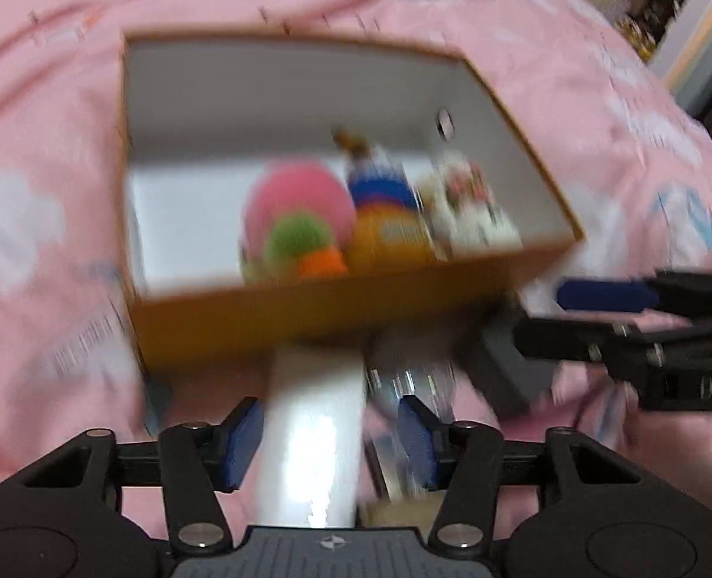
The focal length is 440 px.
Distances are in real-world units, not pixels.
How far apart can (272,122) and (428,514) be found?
334 millimetres

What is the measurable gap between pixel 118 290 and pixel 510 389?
0.275m

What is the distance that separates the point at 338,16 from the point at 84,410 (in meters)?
0.585

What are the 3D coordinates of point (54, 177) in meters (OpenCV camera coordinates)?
(-0.197, -0.076, 0.233)

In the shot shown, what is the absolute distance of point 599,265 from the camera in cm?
35.2

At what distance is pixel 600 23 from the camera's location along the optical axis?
1058mm

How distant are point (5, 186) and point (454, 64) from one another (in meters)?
0.383

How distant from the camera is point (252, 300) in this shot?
0.198m

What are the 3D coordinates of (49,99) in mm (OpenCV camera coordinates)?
(-247, -158, 271)

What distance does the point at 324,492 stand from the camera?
0.742ft

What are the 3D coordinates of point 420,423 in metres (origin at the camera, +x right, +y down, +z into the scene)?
(0.018, 0.037, 0.117)

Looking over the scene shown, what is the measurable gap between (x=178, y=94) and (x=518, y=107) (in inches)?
12.95

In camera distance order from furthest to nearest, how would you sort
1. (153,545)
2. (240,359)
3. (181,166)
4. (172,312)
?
(181,166)
(240,359)
(172,312)
(153,545)

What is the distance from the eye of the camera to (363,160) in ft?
1.071

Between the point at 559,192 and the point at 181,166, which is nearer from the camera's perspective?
the point at 559,192

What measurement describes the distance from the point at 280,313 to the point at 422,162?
279 mm

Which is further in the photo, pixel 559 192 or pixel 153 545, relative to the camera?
pixel 559 192

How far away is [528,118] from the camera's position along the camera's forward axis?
0.399 m

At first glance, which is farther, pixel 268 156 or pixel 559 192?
pixel 268 156

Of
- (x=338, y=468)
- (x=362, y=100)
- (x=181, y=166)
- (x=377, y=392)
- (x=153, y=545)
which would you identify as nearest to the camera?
(x=153, y=545)

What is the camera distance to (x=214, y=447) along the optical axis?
0.097 metres

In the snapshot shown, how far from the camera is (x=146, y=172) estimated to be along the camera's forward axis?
1.064 feet

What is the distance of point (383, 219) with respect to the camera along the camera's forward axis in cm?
31.1
